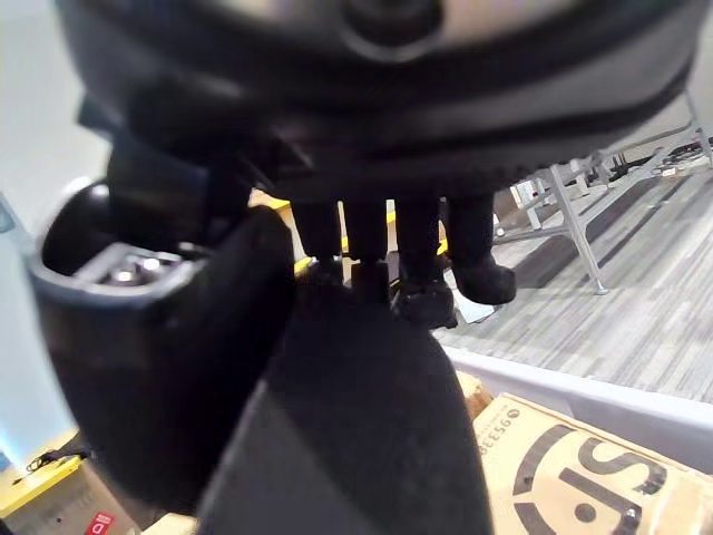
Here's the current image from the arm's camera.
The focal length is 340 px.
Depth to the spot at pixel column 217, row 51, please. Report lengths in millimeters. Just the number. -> 42
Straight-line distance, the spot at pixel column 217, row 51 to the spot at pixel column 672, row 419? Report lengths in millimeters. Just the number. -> 297
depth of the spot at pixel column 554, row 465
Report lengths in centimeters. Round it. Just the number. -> 22
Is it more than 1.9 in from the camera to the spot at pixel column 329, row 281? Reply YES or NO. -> YES
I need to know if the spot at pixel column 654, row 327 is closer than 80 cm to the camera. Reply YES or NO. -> NO
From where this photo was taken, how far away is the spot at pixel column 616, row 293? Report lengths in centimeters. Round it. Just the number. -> 133
